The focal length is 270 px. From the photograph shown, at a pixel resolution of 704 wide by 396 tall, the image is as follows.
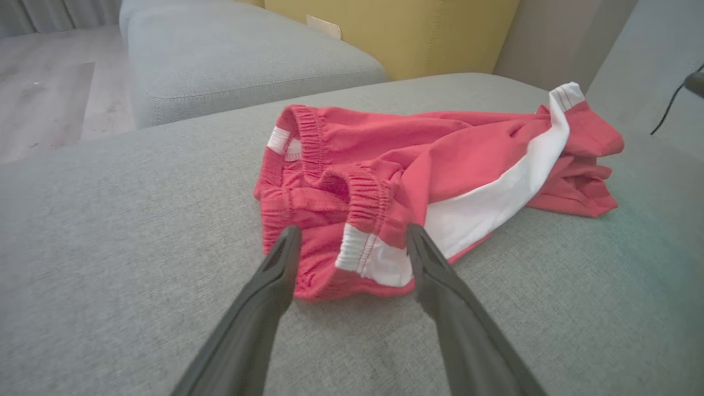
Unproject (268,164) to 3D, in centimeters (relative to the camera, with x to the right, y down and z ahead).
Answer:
(-6.3, -3.4, 20.1)

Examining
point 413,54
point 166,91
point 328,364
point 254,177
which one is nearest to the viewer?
point 328,364

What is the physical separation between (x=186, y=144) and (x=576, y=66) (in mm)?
910

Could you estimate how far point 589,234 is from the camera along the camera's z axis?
0.689ft

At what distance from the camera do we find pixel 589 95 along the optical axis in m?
0.816

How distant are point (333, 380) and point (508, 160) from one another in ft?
0.573

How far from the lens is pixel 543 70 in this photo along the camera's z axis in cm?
69.7

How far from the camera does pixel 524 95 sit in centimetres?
44.7

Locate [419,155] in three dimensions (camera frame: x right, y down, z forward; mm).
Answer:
(48, -39, 194)

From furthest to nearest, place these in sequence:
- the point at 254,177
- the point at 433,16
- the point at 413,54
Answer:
the point at 413,54 > the point at 433,16 > the point at 254,177

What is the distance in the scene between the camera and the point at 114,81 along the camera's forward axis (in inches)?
53.56

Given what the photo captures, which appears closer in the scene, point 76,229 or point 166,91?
point 76,229

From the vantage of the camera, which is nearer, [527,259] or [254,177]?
[527,259]

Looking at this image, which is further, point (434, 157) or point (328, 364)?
point (434, 157)

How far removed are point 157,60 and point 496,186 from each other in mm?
690

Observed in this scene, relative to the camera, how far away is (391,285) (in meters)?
0.138

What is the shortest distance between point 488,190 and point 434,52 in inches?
23.55

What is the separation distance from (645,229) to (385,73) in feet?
2.020

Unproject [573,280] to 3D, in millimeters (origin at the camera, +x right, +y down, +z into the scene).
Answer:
(150, 48, 177)

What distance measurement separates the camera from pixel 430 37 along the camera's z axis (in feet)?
2.015

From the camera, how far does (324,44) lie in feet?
2.245

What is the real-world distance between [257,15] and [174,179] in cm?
96.7

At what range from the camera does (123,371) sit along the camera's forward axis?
116mm
